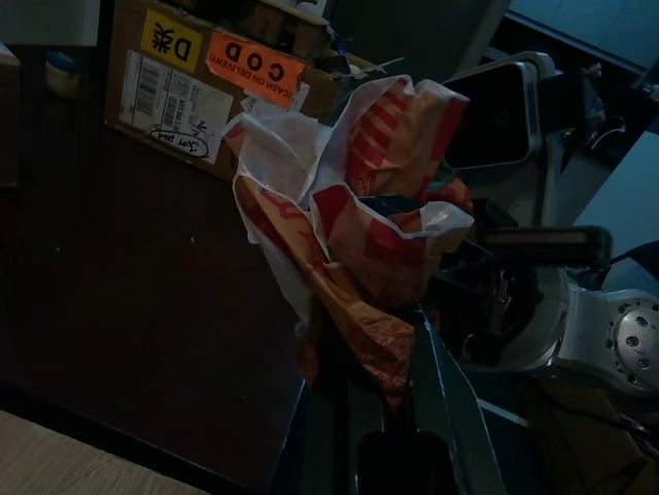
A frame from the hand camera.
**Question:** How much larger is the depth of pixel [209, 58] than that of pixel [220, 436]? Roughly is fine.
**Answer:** 0.28 metres farther.

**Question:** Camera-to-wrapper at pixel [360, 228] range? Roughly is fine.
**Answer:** 0.08 metres from the camera.

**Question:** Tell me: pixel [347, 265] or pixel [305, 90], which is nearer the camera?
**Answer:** That's pixel [347, 265].

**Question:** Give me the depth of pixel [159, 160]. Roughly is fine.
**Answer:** About 0.58 metres from the camera.

